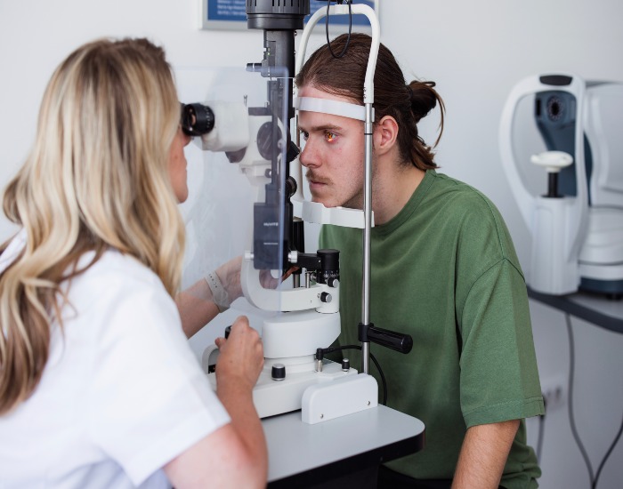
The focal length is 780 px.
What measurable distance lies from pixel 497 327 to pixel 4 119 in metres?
1.09

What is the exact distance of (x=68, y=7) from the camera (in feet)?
5.42

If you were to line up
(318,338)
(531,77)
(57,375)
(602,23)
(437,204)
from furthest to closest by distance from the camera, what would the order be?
(602,23)
(531,77)
(437,204)
(318,338)
(57,375)

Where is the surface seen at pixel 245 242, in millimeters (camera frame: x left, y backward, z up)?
(104, -1222, 4)

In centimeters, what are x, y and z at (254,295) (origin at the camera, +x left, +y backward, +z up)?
(9, -124, -8)

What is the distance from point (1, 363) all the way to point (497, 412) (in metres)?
0.76

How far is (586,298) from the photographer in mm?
2004

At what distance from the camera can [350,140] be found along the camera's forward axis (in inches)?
55.5

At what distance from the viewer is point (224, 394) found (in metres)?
1.06

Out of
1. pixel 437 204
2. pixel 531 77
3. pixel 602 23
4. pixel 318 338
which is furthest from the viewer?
pixel 602 23

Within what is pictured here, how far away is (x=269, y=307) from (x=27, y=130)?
76 centimetres

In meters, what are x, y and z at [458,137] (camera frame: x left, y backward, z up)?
(-0.43, -2.24, 0.31)

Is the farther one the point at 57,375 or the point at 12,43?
the point at 12,43

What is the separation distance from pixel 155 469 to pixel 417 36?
1.56 meters

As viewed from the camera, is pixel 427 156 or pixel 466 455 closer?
pixel 466 455

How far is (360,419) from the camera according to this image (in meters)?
1.20

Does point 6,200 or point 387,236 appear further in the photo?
point 387,236

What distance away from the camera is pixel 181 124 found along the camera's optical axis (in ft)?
3.51

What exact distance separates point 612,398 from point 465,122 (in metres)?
0.98

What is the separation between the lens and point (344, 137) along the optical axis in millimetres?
1406

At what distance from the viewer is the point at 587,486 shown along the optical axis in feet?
7.96

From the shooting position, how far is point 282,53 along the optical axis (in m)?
1.30

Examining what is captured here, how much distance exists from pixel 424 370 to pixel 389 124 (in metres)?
0.47
